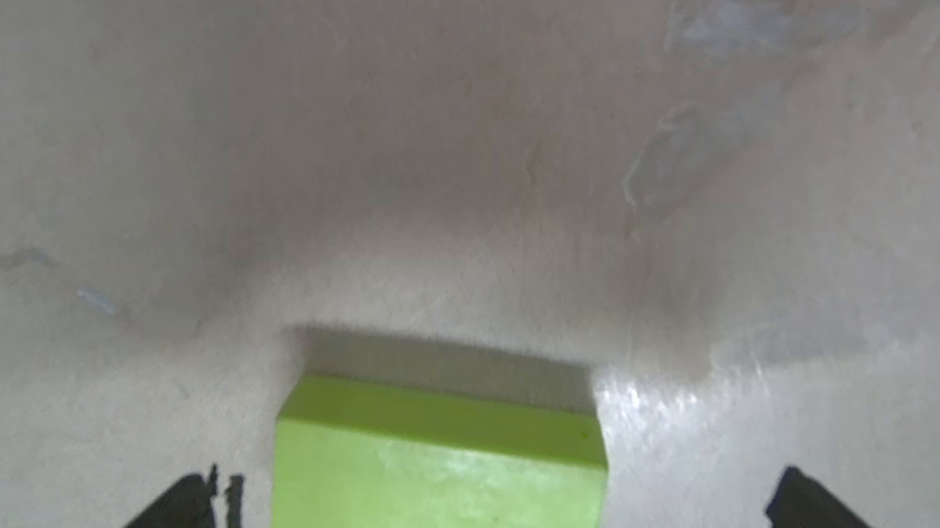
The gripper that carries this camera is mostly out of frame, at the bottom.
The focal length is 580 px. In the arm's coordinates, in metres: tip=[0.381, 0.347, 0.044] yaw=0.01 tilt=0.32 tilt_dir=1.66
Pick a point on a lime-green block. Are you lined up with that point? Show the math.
Lime-green block: at (432, 487)
Going straight down, the gripper lands at: (500, 484)
Offset right in the picture ≈ -0.012 m
Offset up in the picture ≈ -0.001 m
Picture right, in the arm's axes = (cos(yaw), sin(yaw)) = (cos(0.01), sin(0.01)) = (1.000, 0.010)
Picture up, in the arm's axes = (-sin(yaw), cos(yaw)) = (-0.010, 1.000)
Move = offset right × picture right + offset up × picture up = -0.012 × (1.000, 0.010) + (-0.001) × (-0.010, 1.000) = (-0.012, -0.001) m
New position = tip + move = (0.381, 0.347) + (-0.012, -0.001) = (0.369, 0.346) m
Distance to move = √((-0.012)² + (-0.001)²) = 0.012 m
Lined up (within 0.02 m)? 0.012 < 0.02, so yes
